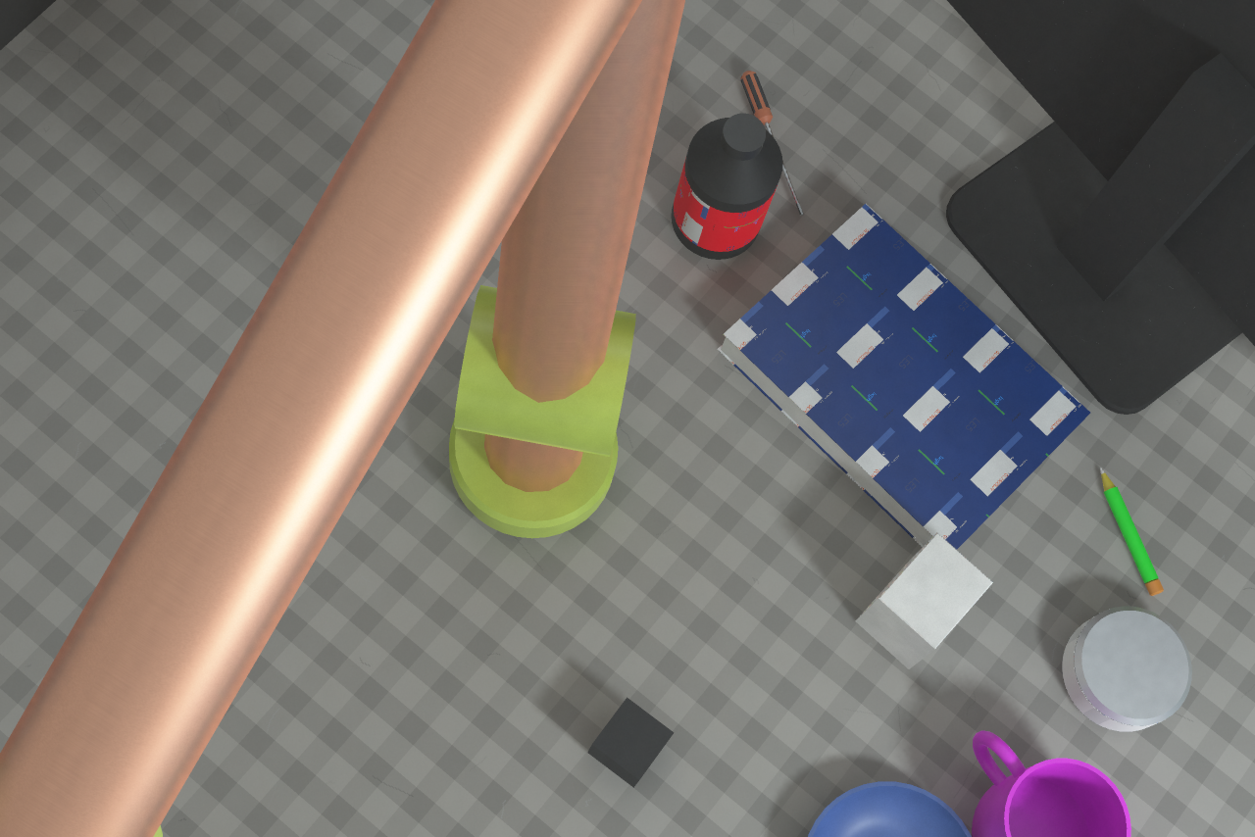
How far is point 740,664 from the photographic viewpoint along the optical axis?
1.278 m

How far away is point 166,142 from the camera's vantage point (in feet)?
4.475

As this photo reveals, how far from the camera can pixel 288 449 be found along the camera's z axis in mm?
688

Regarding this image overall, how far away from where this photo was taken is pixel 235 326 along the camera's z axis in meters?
1.323

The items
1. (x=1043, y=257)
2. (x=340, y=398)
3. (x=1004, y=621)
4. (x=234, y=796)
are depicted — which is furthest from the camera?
(x=1043, y=257)

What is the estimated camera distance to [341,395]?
689 millimetres

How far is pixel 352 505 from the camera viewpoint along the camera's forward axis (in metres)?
1.288

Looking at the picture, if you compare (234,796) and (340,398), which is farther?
(234,796)

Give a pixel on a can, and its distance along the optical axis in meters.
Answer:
(1127, 668), 1.268 meters

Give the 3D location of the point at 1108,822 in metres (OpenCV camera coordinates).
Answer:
(0.324, 0.272, 1.222)

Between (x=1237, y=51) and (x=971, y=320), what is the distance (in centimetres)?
29.1

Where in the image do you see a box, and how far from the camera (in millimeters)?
(924, 602), 1228 millimeters

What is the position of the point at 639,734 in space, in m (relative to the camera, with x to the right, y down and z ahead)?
(0.008, 0.212, 1.216)

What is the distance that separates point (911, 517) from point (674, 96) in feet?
1.254

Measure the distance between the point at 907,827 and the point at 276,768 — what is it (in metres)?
0.433

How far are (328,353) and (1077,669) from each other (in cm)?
74.9

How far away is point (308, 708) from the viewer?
124.0 centimetres

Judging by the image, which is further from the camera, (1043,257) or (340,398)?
(1043,257)

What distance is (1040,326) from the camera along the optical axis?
137.4 centimetres
